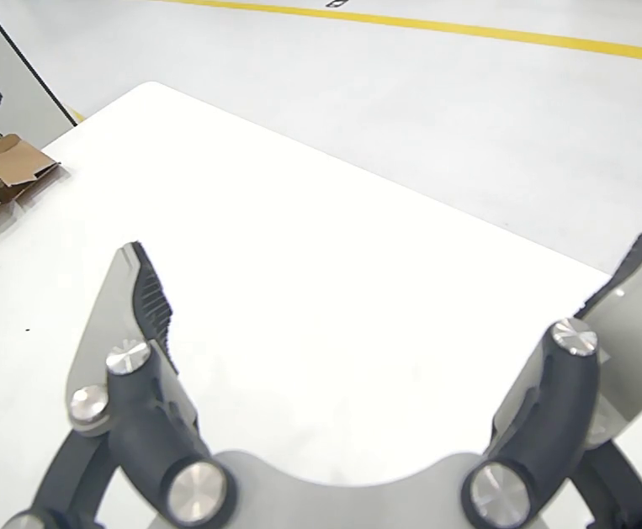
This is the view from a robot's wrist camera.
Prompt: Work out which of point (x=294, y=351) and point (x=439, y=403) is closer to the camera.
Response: Closer: point (x=439, y=403)

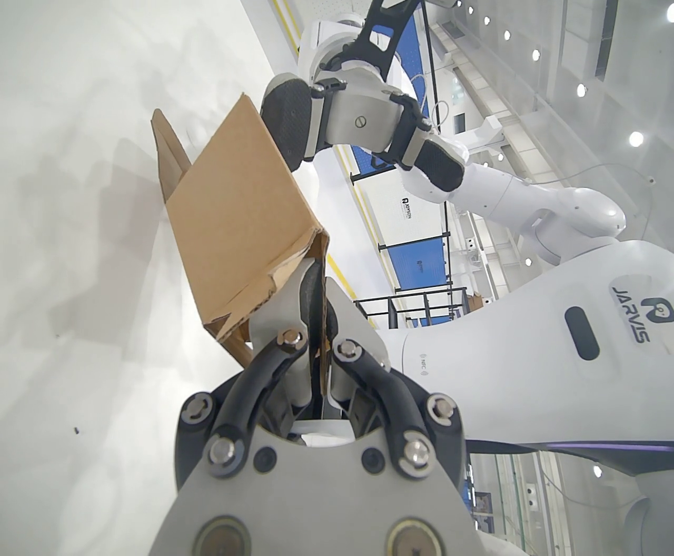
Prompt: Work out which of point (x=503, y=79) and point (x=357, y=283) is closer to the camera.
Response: Closer: point (x=357, y=283)

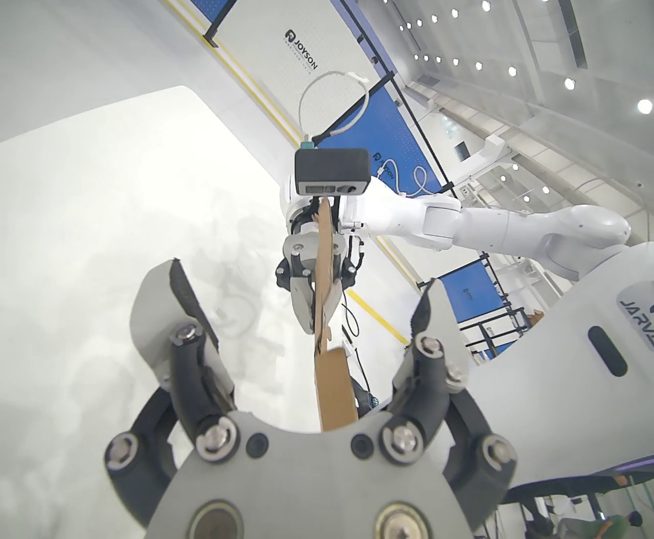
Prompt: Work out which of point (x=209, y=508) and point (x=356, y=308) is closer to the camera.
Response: Closer: point (x=209, y=508)

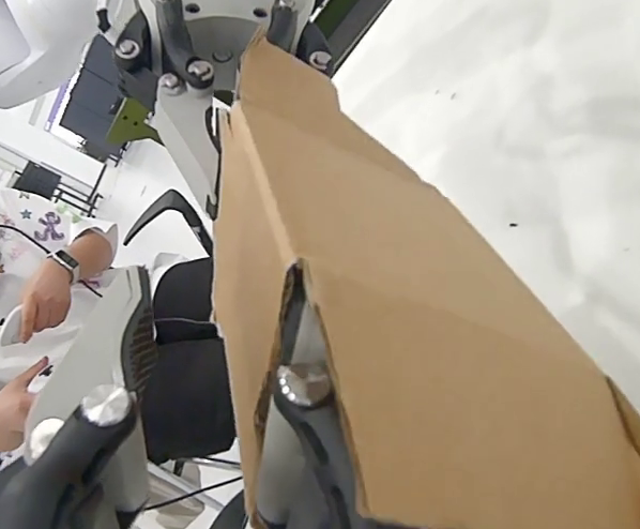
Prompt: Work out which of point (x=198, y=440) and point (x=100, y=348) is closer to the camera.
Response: Closer: point (x=100, y=348)

